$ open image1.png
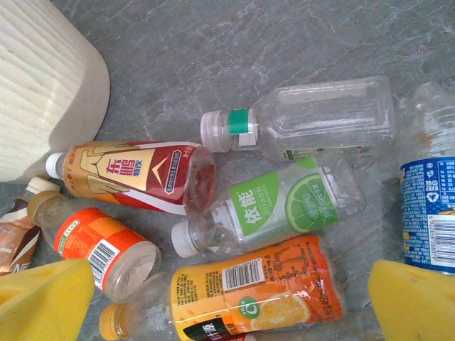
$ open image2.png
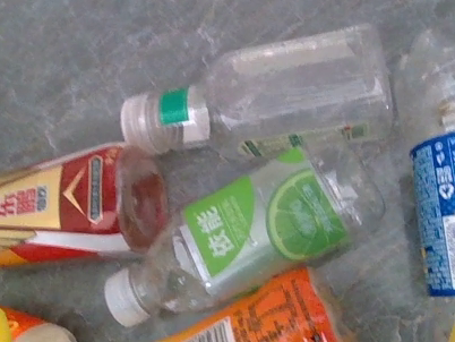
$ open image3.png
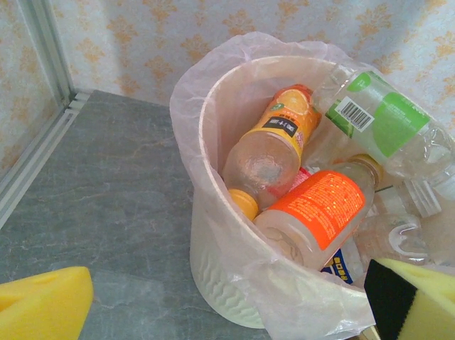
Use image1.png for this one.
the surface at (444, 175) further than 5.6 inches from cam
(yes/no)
Yes
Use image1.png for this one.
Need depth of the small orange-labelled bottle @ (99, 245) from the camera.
9.4 inches.
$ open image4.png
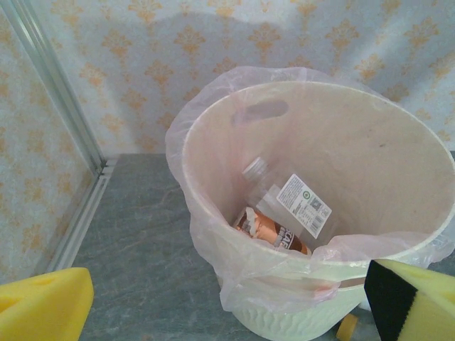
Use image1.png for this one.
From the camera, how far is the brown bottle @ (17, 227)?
Maybe 11.8 inches.
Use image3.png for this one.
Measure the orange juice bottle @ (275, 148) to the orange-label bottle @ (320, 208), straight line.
Best guess: 2.7 inches.
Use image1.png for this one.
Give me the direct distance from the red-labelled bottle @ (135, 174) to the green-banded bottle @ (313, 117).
Around 6.2 inches.
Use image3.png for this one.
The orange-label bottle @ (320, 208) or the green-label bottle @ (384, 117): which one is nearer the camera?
The orange-label bottle, by the look of it.
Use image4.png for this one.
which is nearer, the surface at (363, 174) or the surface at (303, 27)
Pretty sure it's the surface at (363, 174).
